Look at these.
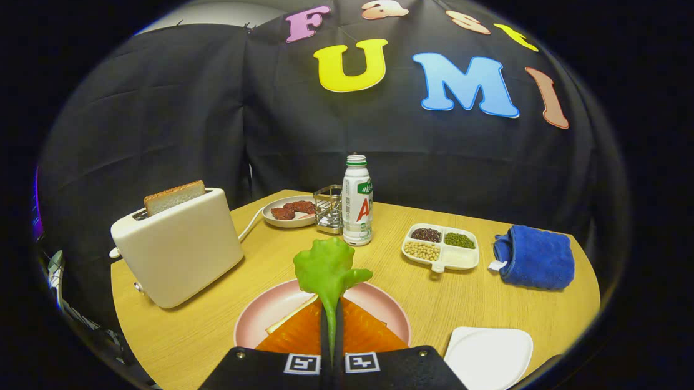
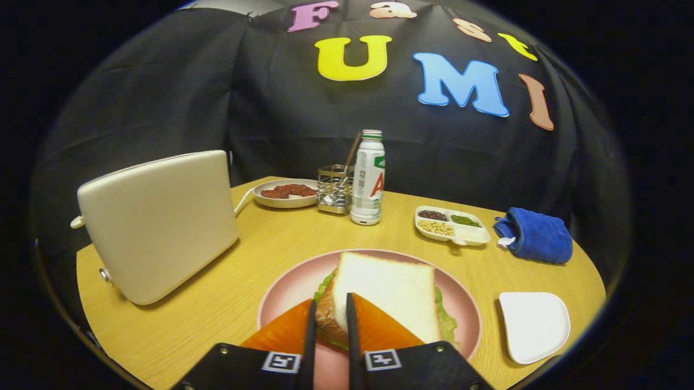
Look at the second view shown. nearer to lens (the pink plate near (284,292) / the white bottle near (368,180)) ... pink plate
